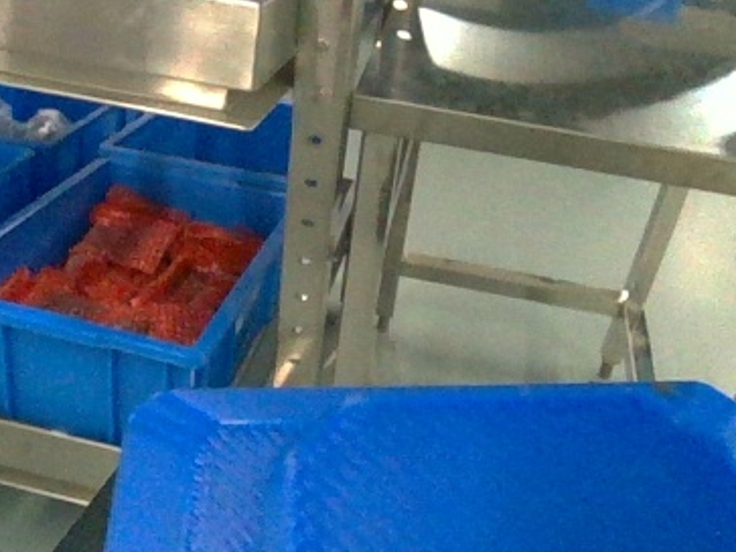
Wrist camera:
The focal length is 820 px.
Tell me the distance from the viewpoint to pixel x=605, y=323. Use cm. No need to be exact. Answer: 186 centimetres.
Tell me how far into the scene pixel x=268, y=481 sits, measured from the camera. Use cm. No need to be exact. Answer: 8 centimetres.
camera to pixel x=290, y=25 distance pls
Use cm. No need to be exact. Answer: 71 centimetres.
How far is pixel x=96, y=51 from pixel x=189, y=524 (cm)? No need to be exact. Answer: 62 centimetres.
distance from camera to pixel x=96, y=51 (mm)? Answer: 633 millimetres.
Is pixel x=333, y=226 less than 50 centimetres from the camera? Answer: No.
